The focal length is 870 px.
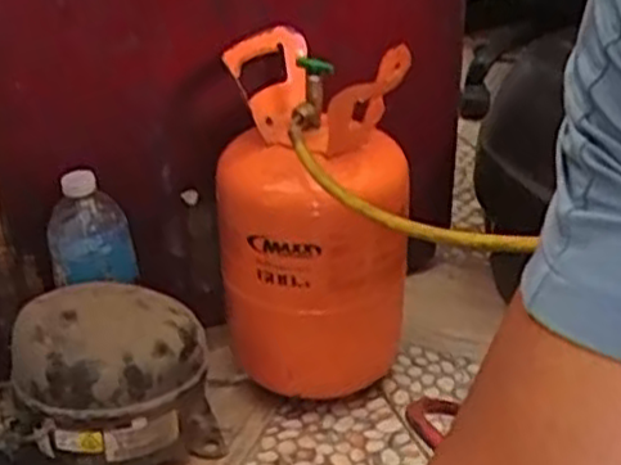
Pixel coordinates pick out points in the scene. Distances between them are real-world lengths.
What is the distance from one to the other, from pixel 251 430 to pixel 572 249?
0.668m

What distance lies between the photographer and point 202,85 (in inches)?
35.82

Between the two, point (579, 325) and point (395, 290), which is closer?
point (579, 325)

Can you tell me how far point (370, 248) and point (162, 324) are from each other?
20.1 cm

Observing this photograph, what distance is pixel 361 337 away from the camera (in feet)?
2.840

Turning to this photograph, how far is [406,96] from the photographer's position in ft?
2.777

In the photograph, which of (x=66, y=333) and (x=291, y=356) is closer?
(x=66, y=333)

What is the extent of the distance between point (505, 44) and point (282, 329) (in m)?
0.958

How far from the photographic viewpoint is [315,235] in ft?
2.591

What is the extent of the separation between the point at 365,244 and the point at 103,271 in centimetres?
26.3

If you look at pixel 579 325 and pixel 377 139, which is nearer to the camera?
pixel 579 325

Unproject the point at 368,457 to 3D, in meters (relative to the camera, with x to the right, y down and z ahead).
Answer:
(0.056, 0.219, 0.848)

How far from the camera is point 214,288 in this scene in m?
1.003

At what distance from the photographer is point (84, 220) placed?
33.38 inches

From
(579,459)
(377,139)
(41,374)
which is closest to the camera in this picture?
(579,459)

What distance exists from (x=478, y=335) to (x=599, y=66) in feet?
2.541

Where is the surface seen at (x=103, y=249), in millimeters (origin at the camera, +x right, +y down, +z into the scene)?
(-203, 17, 852)

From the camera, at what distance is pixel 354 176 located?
809mm

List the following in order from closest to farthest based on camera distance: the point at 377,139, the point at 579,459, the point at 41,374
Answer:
the point at 579,459 → the point at 41,374 → the point at 377,139

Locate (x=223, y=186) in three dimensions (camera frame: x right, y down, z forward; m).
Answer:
(-0.082, -0.043, 0.822)

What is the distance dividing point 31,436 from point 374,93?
1.407 ft

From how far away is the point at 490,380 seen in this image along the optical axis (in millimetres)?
292

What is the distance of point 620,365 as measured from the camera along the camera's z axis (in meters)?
0.245
